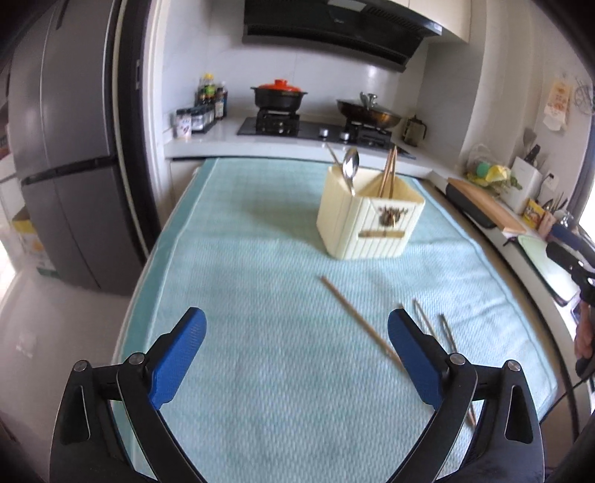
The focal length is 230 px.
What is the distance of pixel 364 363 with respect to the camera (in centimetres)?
25.3

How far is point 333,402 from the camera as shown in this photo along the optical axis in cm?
21.3

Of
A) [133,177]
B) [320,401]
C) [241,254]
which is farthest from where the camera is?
[133,177]

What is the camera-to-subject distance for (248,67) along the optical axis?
92.2cm

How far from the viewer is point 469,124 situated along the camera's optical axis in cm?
73.1

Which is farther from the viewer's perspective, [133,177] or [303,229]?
[133,177]

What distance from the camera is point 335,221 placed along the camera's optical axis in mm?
368

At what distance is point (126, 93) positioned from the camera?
433 millimetres

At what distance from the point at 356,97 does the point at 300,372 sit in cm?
135.7

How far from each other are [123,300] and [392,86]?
2.008m

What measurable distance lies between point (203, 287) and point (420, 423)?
1.149 feet

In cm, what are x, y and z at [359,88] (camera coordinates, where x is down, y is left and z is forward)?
(-90.3, -36.7, 104.9)

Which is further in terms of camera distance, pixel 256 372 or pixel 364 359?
pixel 364 359

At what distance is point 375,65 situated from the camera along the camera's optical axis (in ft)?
3.127

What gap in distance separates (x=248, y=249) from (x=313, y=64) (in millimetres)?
1145

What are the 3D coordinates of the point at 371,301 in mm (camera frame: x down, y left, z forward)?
(85, -117, 334)

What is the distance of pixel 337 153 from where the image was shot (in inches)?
28.75

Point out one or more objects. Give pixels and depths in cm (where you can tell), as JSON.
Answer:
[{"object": "fridge", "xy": [74, 167]}, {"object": "metal spoon", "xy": [350, 165], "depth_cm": 39.2}, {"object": "light blue mat", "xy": [260, 297], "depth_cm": 31.6}, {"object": "cream utensil holder", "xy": [368, 223], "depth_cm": 34.7}]
